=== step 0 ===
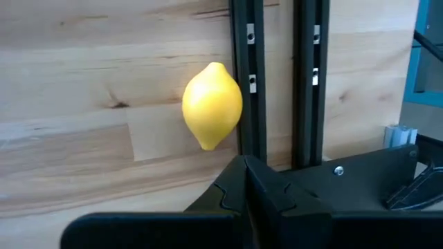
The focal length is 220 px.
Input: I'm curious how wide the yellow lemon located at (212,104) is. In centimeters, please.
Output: roughly 4.7 centimeters
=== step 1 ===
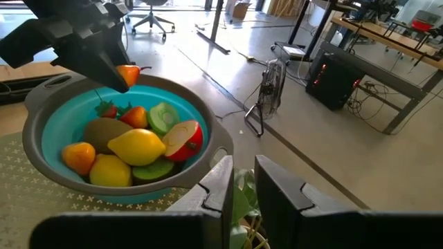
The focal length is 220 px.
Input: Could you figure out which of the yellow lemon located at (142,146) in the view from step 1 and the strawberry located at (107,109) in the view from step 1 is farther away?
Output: The strawberry, it's more distant.
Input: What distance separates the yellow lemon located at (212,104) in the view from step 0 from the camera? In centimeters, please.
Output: Looks like 15.2 centimeters.
